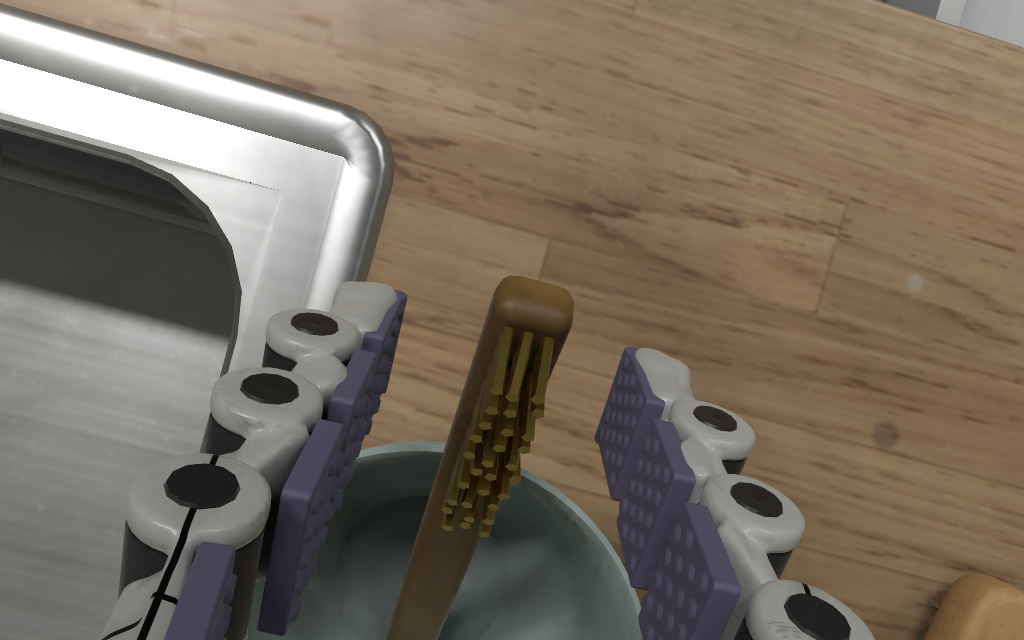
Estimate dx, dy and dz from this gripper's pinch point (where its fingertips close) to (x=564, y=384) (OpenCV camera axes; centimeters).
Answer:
(2.0, 0.6, 14.0)

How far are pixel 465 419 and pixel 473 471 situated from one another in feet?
0.055

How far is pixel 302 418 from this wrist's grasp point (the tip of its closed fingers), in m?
0.049

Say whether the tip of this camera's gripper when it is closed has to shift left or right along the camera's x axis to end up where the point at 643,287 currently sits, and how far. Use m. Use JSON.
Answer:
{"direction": "right", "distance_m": 0.049}

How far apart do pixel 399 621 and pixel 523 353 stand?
0.133m

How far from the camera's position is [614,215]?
0.945 feet

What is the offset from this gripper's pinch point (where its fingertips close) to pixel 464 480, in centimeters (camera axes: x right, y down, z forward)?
(-0.8, 1.6, 1.5)

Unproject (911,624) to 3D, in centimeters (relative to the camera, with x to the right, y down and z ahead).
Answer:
(15.0, 11.4, 30.4)

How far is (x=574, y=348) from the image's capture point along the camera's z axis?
0.948ft

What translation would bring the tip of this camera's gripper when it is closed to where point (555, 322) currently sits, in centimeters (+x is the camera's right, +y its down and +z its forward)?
(1.0, -1.6, 0.3)

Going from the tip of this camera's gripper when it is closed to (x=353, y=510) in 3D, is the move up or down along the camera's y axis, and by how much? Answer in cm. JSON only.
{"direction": "down", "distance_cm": 4.8}

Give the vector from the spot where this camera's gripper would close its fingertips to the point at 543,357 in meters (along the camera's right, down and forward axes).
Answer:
(0.008, -0.010, 0.001)

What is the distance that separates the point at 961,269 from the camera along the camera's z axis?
29.9 cm

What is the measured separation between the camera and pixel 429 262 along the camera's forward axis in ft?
0.930

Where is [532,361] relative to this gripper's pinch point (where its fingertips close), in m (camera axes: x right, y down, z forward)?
(0.006, -0.009, 0.010)

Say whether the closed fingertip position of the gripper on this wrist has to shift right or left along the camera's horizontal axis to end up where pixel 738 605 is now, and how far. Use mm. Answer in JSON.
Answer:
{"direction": "right", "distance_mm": 31}

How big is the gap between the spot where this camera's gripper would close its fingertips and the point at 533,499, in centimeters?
11.7

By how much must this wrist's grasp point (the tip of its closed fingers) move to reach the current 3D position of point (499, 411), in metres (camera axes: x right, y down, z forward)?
(-0.001, 0.001, 0.011)

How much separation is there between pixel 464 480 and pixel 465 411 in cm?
1.6

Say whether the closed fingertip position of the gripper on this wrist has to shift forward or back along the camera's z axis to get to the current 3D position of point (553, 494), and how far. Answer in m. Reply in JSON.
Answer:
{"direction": "forward", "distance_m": 0.059}
